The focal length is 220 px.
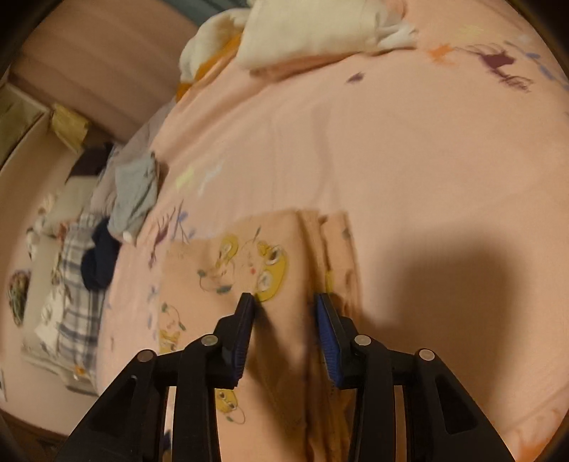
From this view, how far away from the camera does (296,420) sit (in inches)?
3.24

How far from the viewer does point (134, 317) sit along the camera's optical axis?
30.0 cm

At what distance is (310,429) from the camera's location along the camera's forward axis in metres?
0.08

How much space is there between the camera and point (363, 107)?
15.1 cm

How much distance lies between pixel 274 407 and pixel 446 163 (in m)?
0.16

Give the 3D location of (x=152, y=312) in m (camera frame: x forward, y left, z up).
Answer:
(0.254, 0.185, -0.095)

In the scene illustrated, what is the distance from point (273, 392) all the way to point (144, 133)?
135.1 centimetres

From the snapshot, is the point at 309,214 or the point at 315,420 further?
the point at 309,214

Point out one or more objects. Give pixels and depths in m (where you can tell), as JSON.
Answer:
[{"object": "navy cloth", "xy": [100, 256], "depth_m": 0.576}, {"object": "garment", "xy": [228, 270], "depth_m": 0.157}, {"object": "plaid pillow", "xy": [75, 284]}]

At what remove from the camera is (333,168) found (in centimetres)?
14.7

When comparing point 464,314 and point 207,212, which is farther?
point 207,212

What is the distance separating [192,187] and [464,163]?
355 millimetres

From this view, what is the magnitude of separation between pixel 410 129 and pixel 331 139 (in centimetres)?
6.6

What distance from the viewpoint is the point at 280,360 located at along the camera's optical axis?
0.10 m

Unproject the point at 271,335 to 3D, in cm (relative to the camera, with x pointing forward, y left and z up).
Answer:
(10.8, 0.7, -4.8)

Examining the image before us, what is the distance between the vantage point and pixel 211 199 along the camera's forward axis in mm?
252

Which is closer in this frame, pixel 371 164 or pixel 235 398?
pixel 235 398

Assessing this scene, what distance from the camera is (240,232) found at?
167 millimetres
